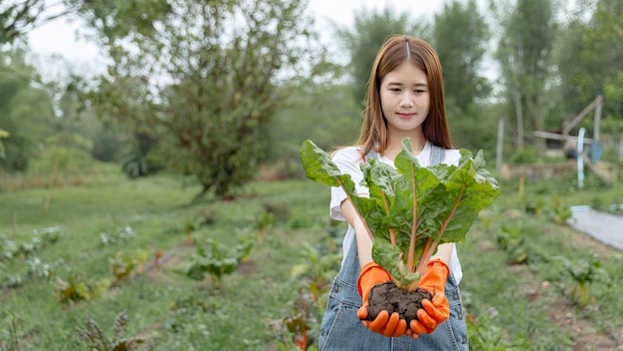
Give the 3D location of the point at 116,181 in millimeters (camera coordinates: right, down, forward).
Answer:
(-9685, 322, 27531)

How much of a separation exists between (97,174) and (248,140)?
16.9 m

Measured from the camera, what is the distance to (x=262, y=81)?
14.2 meters

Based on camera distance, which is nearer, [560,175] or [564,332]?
[564,332]

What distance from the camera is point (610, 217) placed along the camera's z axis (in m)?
8.88

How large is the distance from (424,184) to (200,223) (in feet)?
26.2

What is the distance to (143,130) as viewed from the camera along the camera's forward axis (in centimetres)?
1358

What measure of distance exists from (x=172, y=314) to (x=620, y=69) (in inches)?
746

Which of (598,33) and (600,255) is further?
(598,33)

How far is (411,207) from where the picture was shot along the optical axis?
5.20 ft

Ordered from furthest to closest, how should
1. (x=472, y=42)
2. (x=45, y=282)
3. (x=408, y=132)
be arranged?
(x=472, y=42) > (x=45, y=282) > (x=408, y=132)

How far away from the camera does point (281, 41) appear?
535 inches

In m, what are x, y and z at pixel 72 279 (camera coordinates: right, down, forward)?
(-1.94, 0.84, 4.48)

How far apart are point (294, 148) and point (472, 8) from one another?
396 inches

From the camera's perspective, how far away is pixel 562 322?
439cm

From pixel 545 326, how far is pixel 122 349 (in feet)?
10.2

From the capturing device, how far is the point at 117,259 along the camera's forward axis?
561cm

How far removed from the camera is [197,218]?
9164 millimetres

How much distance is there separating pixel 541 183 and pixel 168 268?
1033 centimetres

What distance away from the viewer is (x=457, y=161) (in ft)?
6.48

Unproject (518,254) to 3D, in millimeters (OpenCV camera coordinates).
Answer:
(2331, 893, 6242)

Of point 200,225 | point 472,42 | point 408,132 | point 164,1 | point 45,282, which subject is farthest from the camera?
point 472,42

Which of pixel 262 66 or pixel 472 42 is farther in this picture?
pixel 472 42
